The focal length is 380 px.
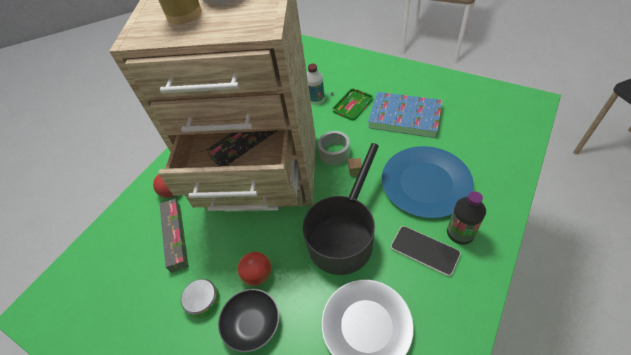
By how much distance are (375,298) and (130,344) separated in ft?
1.862

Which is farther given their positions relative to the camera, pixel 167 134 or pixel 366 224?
pixel 366 224

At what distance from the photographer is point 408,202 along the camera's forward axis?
1.007 metres

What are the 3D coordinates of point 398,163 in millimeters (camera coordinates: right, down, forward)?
(240, -40, 1088)

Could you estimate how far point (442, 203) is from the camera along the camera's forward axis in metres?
0.997

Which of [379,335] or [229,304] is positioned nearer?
[379,335]

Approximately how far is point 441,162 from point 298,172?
0.423 meters

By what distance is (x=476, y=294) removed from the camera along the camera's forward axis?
33.64 inches

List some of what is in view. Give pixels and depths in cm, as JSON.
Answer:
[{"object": "plate", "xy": [367, 320], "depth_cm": 83.9}, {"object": "block", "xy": [354, 166], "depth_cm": 106.6}, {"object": "tray", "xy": [352, 104], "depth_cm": 126.9}, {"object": "box", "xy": [236, 146], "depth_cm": 85.8}]

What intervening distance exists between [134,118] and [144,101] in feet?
6.967

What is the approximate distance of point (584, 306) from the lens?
5.304 ft

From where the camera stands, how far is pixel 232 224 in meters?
1.032

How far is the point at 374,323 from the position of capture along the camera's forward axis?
83.4cm

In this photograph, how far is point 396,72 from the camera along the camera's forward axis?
4.441 ft

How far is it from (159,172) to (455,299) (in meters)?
0.700

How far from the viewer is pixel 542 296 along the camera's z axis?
165.8 centimetres

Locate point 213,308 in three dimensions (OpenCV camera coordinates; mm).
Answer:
(-237, 306, 882)

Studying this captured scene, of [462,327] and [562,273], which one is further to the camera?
[562,273]
